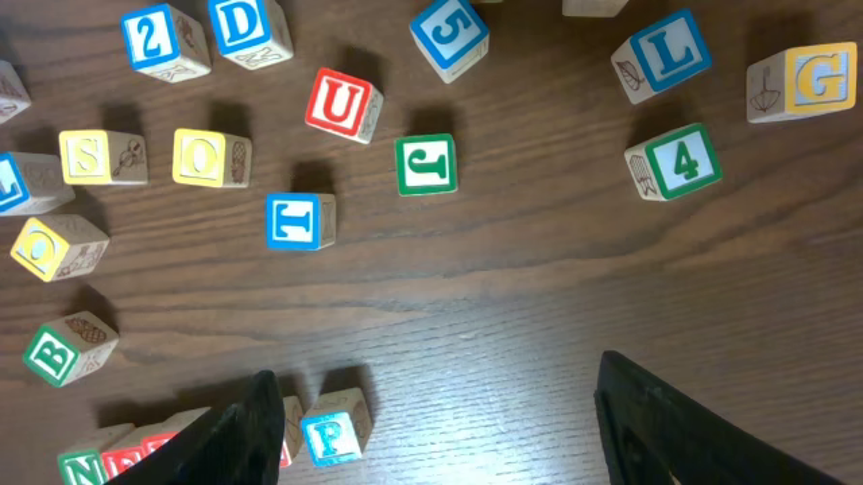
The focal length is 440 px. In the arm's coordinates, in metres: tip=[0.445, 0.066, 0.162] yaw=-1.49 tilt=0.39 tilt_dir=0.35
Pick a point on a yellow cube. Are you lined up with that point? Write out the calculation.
Yellow cube: at (58, 248)
Spot straight below the gripper: (459, 283)
Offset right in the picture ≈ -0.234 m
Offset up in the picture ≈ 0.020 m
Picture right, in the arm's axes = (cos(yaw), sin(yaw)) = (cos(-1.49), sin(-1.49)) = (0.081, -0.997)
Picture up, in the arm's axes = (-sin(yaw), cos(yaw)) = (0.997, 0.081)
Move = offset right · picture right + offset up · picture up = -0.234 · (0.081, -0.997) + 0.020 · (0.997, 0.081) = (0.001, 0.235) m
Target = tip + move = (0.445, 0.066) + (0.001, 0.235) = (0.446, 0.301) m
Length of the move = √(0.001² + 0.235²) = 0.235 m
Lined up (within 0.02 m)? 0.235 ≥ 0.02, so no
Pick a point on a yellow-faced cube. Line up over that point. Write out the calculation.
Yellow-faced cube: at (211, 152)
Spot straight below the gripper: (459, 283)
Offset right in the picture ≈ -0.135 m
Offset up in the picture ≈ 0.074 m
Picture right, in the arm's axes = (cos(yaw), sin(yaw)) = (cos(-1.49), sin(-1.49)) = (0.081, -0.997)
Picture up, in the arm's axes = (-sin(yaw), cos(yaw)) = (0.997, 0.081)
Move = offset right · picture right + offset up · picture up = -0.135 · (0.081, -0.997) + 0.074 · (0.997, 0.081) = (0.063, 0.141) m
Target = tip + move = (0.445, 0.066) + (0.063, 0.141) = (0.508, 0.207) m
Length of the move = √(0.063² + 0.141²) = 0.154 m
Lined up before moving (within 0.02 m)? 0.154 ≥ 0.02, so no
